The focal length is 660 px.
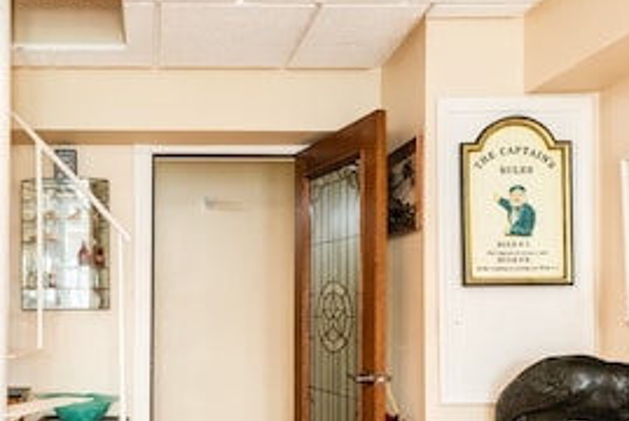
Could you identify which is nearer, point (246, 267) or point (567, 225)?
point (567, 225)

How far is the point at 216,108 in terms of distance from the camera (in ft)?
12.2

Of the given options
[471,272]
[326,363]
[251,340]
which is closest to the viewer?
[471,272]

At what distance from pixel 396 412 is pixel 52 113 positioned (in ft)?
7.79

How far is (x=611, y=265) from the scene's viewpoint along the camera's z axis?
3226mm

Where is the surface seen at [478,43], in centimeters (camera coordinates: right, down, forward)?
(67, -71, 333)

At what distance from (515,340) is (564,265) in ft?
1.25

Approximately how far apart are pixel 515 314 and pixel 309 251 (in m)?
1.17

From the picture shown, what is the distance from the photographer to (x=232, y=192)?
5.53m

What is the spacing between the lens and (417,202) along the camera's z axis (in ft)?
10.8

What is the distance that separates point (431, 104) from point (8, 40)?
186 cm

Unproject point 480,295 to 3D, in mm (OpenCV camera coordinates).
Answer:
(698, 396, 3182)

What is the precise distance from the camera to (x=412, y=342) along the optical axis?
10.8 ft

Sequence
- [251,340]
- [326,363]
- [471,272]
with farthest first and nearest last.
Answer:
1. [251,340]
2. [326,363]
3. [471,272]

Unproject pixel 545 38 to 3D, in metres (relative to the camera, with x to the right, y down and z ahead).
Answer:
(0.90, -0.68, 3.20)

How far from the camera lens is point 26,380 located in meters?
3.63

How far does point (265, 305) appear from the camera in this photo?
5468 mm

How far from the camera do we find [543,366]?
2790mm

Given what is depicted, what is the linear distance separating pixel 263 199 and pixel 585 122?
8.98ft

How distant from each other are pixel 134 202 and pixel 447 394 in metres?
2.02

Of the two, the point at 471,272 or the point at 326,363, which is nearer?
the point at 471,272

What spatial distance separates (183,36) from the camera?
3224mm
